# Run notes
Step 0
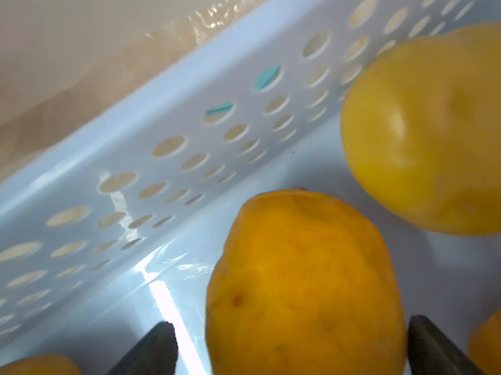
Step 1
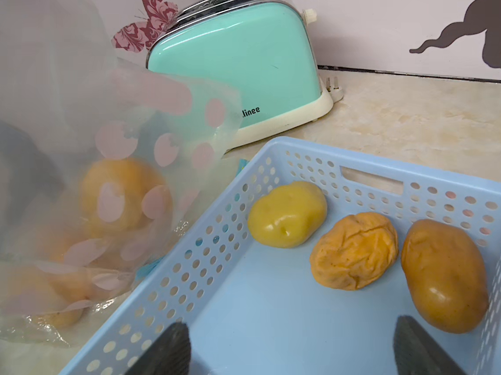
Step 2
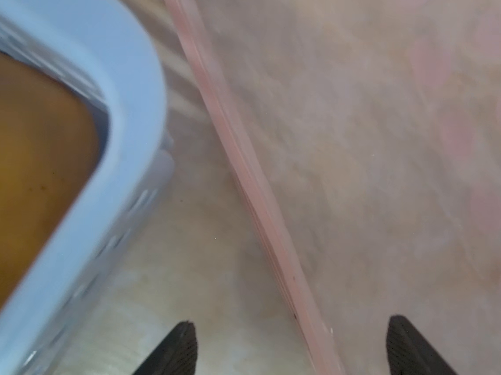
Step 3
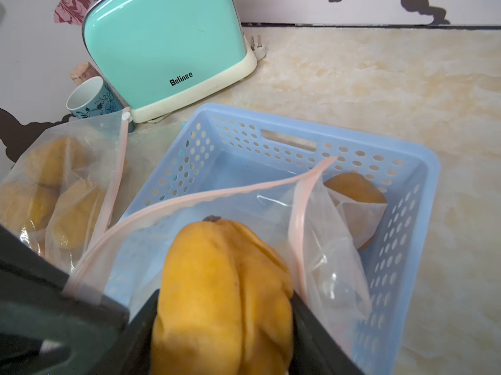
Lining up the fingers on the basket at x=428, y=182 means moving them 15.5 cm to the right and 1.5 cm up.
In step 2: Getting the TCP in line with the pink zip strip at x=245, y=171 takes 2.1 cm to the left and 3.0 cm up.
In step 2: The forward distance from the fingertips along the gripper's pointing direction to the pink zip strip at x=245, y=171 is 5.1 cm.
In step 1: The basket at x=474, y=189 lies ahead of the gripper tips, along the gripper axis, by 14.5 cm.
